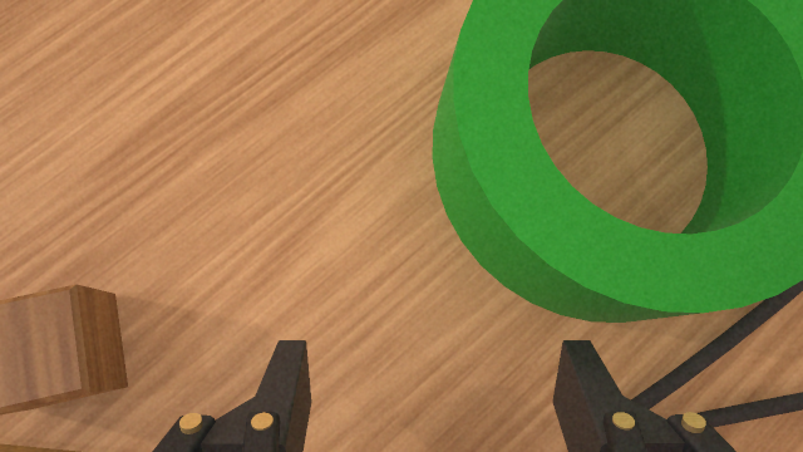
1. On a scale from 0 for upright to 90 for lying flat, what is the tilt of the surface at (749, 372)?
90 degrees.
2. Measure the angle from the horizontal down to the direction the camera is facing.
77 degrees.
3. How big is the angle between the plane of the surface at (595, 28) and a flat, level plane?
90 degrees.
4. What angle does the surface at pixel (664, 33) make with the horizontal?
90 degrees.
